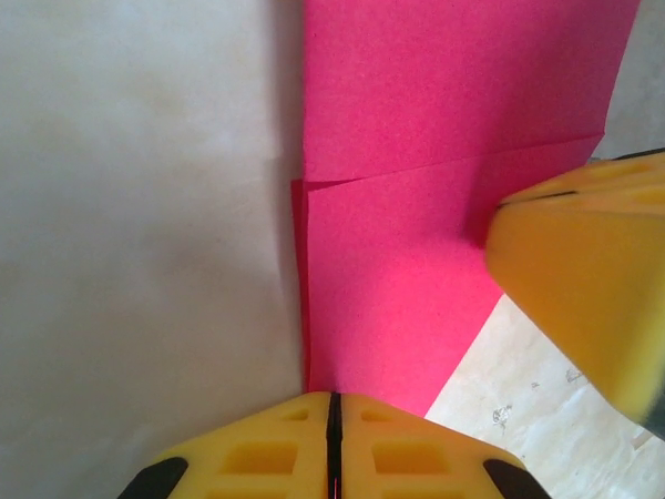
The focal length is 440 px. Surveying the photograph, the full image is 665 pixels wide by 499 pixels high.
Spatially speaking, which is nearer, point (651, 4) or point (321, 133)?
point (321, 133)

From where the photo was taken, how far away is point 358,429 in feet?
0.239

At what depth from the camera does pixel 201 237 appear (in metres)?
0.071

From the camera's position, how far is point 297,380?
8.8 centimetres

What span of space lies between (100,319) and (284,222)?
1.31 inches

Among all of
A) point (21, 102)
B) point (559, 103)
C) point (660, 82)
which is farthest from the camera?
point (660, 82)

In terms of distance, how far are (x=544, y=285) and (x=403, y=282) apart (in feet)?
0.090

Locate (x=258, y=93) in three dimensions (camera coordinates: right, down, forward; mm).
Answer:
(-12, -25, 70)

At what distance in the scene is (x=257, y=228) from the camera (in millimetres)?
75

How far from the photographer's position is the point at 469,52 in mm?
88

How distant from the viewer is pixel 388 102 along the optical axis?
8.1cm

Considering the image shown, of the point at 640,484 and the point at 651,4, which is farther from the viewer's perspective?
the point at 640,484

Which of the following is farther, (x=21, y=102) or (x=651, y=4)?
(x=651, y=4)

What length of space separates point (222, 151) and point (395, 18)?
39 mm

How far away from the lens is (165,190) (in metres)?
0.066

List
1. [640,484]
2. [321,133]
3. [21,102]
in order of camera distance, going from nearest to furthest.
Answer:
[21,102]
[321,133]
[640,484]

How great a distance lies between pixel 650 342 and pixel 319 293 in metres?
0.054

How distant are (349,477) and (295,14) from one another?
70mm

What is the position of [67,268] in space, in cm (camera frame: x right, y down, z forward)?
(-3.8, 0.3, 6.2)

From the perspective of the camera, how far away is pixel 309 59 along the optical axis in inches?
2.83

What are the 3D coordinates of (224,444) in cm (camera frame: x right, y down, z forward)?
(-1.7, 3.1, 6.9)

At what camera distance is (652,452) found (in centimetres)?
21.7

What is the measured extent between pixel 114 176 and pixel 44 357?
0.028m
